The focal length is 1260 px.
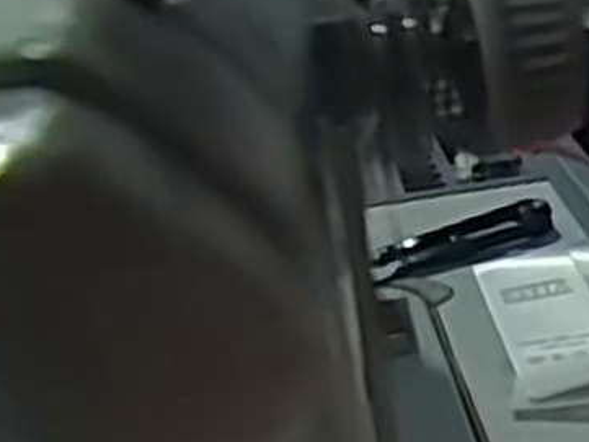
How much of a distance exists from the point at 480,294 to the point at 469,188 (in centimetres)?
10.7

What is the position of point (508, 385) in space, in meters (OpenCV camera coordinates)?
(0.075, 0.058, 0.441)

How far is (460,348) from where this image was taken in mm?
467

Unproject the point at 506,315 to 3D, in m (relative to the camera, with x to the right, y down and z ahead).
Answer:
(0.082, 0.036, 0.484)

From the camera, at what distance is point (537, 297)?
492 mm

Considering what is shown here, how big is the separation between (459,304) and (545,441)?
9.5 cm

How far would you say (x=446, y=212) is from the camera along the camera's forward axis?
22.32 inches

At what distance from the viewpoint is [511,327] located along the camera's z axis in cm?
47.6

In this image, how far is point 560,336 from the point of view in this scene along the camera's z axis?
466 millimetres

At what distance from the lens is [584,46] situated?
1252 millimetres

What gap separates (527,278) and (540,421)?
9.6 centimetres

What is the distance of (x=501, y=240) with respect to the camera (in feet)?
1.776

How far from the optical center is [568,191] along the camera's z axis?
0.580 metres

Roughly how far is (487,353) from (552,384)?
0.107 ft

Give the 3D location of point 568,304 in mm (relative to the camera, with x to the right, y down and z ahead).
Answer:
(106, 32, 486)

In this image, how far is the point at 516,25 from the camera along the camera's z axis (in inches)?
47.55
